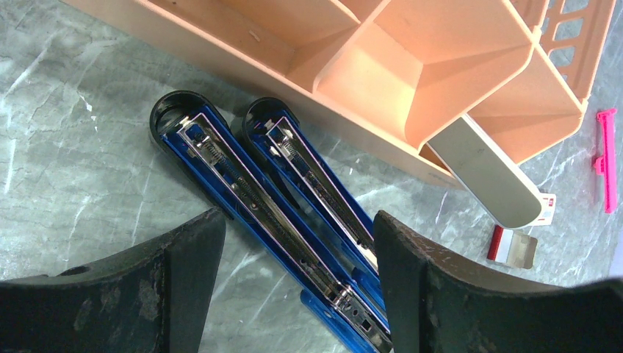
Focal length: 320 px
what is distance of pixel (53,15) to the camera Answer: It's about 4.7 inches away.
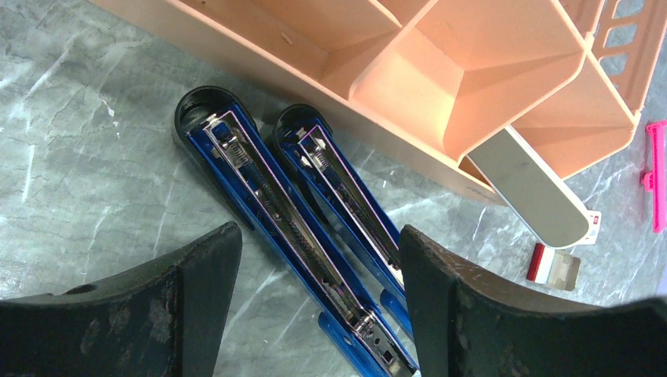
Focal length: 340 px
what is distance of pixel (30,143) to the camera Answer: It's about 4.7 inches away.
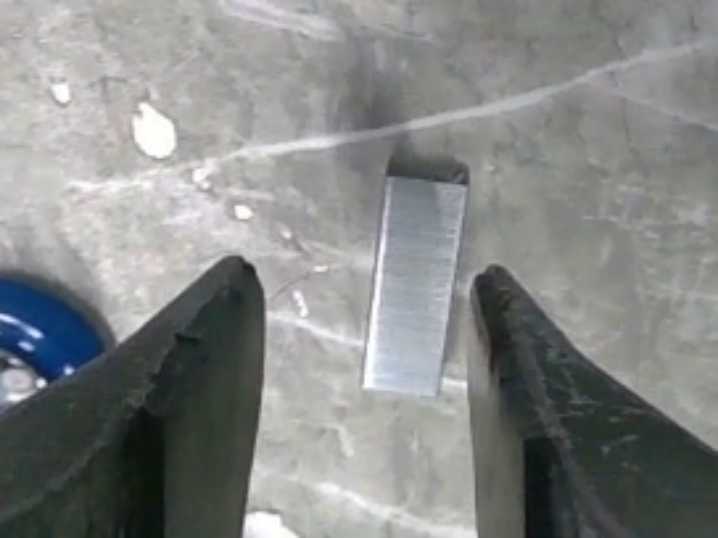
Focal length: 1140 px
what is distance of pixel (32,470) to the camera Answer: It's about 3.3 inches away.
